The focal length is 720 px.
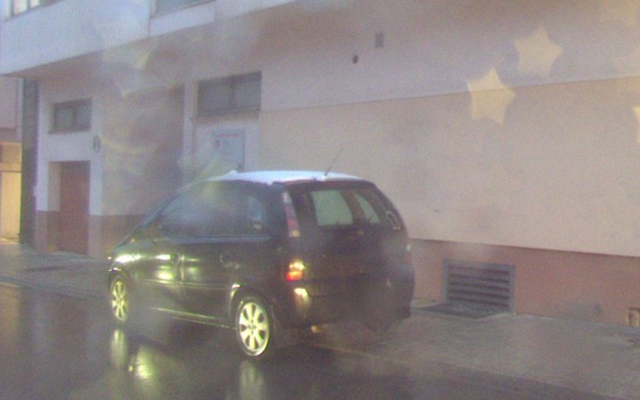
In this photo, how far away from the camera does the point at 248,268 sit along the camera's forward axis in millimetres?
6479

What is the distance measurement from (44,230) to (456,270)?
13.1m

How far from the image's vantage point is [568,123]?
7649 mm

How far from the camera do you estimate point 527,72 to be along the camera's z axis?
8.13 meters

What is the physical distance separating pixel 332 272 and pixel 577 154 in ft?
10.4

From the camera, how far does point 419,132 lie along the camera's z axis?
9.42 meters

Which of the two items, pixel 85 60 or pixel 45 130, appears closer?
pixel 85 60

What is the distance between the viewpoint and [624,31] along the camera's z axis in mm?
7129

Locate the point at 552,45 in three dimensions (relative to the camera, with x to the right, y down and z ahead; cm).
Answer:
(265, -173, 787)

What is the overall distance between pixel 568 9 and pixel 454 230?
2982 mm

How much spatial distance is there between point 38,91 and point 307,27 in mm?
12310

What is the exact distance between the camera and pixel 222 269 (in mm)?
6961

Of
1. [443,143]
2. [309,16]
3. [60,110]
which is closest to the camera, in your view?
[443,143]

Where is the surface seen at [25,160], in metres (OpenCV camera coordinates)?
(-8.47, -1.16, 23.12)

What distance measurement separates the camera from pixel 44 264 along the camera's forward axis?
17.3 m

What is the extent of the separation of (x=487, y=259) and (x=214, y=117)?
6674 millimetres

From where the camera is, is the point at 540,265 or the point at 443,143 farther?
the point at 443,143

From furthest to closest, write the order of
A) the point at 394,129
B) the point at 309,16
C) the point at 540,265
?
the point at 309,16 > the point at 394,129 > the point at 540,265

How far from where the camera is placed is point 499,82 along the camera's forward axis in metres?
8.43

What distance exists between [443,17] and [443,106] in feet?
3.71

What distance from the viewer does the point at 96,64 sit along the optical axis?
16459 mm

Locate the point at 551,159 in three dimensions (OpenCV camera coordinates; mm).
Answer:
(2617, -440, 7821)

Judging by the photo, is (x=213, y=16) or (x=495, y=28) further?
(x=213, y=16)
